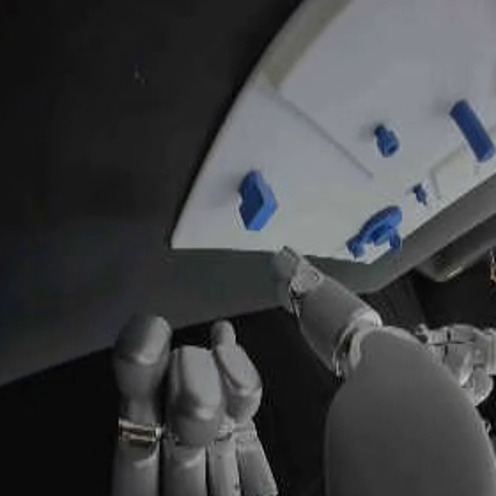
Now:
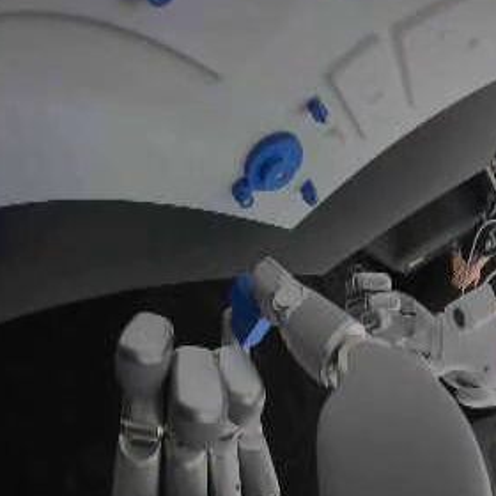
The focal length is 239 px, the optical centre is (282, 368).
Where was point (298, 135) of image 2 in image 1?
[401, 207]
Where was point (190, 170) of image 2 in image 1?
[328, 232]
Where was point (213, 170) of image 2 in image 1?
[341, 231]
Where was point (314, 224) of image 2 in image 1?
[388, 257]
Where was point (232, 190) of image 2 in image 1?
[349, 244]
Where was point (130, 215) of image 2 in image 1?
[274, 259]
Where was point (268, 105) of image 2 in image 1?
[390, 192]
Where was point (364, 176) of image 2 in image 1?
[430, 220]
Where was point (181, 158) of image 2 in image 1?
[327, 225]
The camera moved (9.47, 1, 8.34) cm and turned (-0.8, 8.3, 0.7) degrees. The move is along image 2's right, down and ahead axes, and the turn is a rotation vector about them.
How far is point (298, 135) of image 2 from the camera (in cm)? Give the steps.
In image 1: (401, 207)
Lens distortion: too large to triangulate
Estimated depth ≈ 19.0 cm
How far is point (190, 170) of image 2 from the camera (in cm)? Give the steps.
In image 1: (328, 232)
Lens distortion: too large to triangulate
Estimated depth ≈ 17.4 cm
